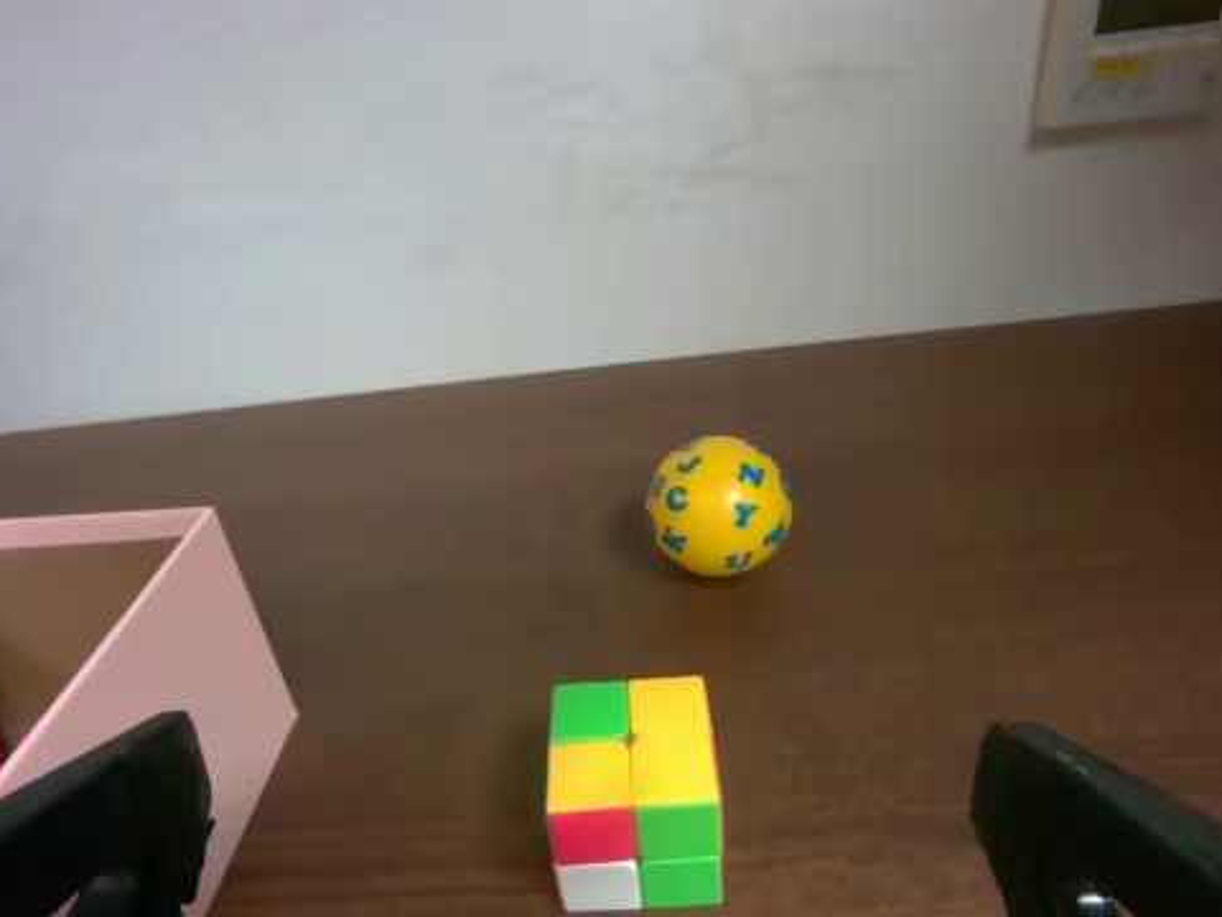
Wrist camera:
1. Find the true width of the ball located at <719, 492>. (in mm) Just the number.
63
2. What's the as-the-crow-flies distance from the ball located at <719, 492> to the colour cube located at <635, 785>, in mm? Just the number.
151
3. What's the range from the camera to the ball located at <719, 492>, in mm? Just the number.
356
4. Of the box located at <57, 594> and the colour cube located at <635, 785>, which one is farther from the camera?
box
